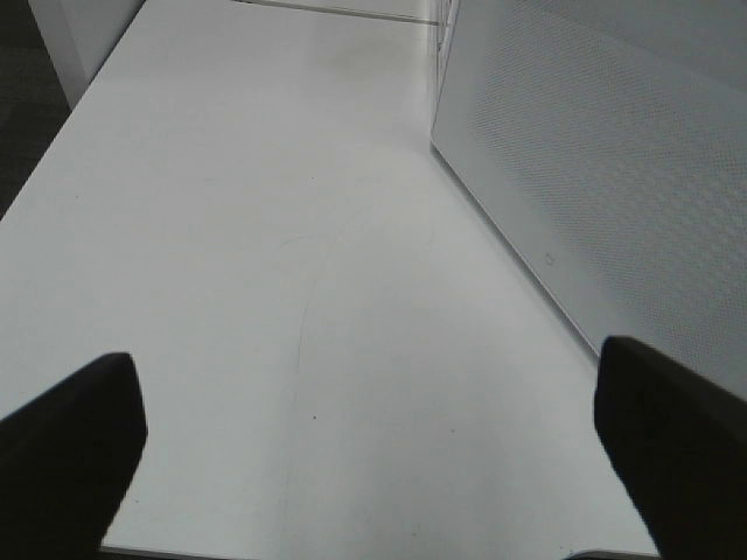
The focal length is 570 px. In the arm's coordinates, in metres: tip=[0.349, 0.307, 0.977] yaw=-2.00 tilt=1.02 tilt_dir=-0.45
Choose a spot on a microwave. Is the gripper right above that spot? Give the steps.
Microwave: at (607, 176)
Spot straight below the gripper: below the image
Gap right in the image ≈ 0.153 m
Gap up in the image ≈ 0.208 m
Image right, in the arm's axes = (cos(yaw), sin(yaw)) = (cos(-2.00), sin(-2.00)) = (-0.416, -0.909)
Image up, in the arm's axes = (-sin(yaw), cos(yaw)) = (0.909, -0.416)
Move = gap right × image right + gap up × image up = 0.153 × (-0.416, -0.909) + 0.208 × (0.909, -0.416) = (0.125, -0.226) m
Goal = tip + move = (0.349, 0.307) + (0.125, -0.226) = (0.474, 0.081) m
Length of the move = √(0.125² + (-0.226)²) = 0.258 m
Lined up (within 0.02 m)? 0.258 ≥ 0.02, so no
